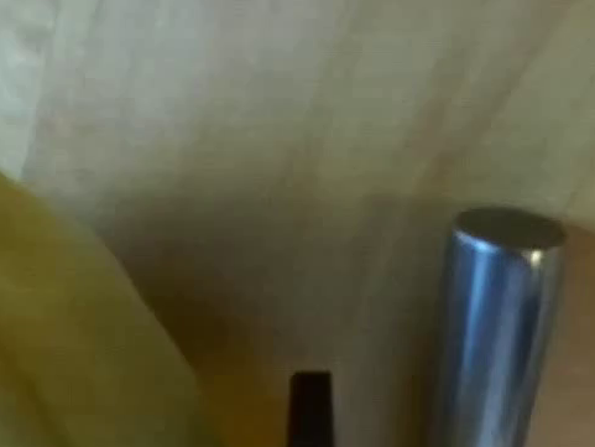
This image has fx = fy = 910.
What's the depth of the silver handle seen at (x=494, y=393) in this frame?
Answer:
The silver handle seen at (x=494, y=393) sits about 0.174 metres away.
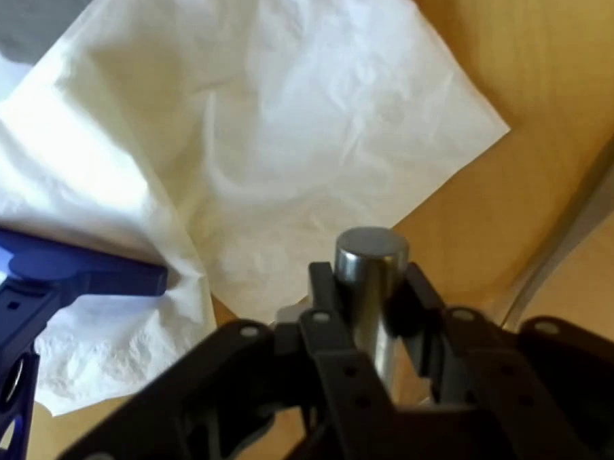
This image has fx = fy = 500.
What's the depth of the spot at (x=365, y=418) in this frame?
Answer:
The spot at (x=365, y=418) sits about 0.084 metres away.
